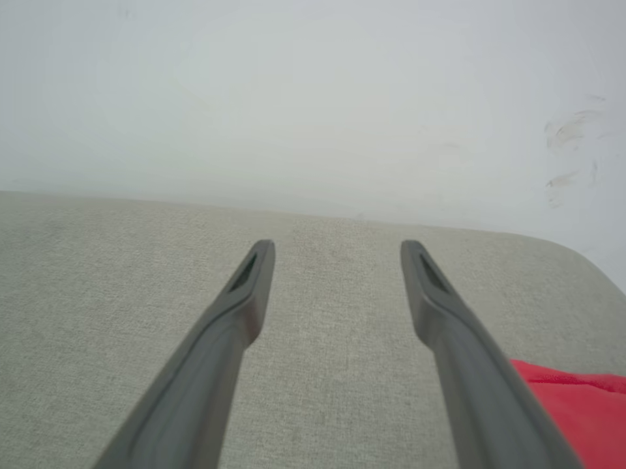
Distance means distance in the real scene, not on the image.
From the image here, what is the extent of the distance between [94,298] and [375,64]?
0.48 m

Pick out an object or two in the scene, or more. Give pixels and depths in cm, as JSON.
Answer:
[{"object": "garment", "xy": [608, 417], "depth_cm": 17.5}]

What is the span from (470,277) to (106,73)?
2.190 ft

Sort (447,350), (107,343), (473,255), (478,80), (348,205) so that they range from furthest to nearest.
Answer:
1. (348,205)
2. (478,80)
3. (473,255)
4. (107,343)
5. (447,350)

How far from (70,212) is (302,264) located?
1.146 ft

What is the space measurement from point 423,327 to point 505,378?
0.03 meters

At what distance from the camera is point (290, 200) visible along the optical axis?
0.64 meters

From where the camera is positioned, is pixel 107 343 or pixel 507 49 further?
pixel 507 49

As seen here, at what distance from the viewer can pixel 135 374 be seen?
24.0 cm

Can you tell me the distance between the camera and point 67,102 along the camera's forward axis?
604 millimetres

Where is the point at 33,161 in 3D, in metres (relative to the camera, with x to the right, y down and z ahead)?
(-0.597, -0.155, 0.690)

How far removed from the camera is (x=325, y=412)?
0.22 metres

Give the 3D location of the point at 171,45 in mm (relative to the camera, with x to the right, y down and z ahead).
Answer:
(-232, -310, 521)

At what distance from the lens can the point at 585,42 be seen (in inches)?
16.87

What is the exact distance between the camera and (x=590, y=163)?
0.52m

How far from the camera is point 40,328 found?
0.894 ft

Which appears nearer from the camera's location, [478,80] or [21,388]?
[21,388]

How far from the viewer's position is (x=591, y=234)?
23.06 inches
